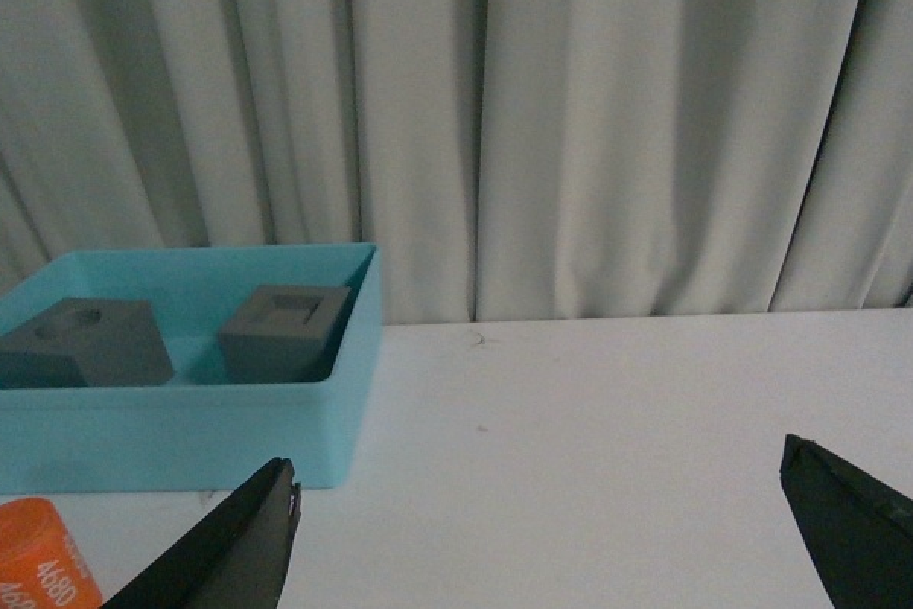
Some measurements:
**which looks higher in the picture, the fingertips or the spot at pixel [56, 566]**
the fingertips

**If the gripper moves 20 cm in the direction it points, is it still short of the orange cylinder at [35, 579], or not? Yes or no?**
no

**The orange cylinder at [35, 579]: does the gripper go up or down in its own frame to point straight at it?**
down

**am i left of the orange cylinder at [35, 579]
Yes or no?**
no

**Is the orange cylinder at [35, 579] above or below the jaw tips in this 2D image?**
below

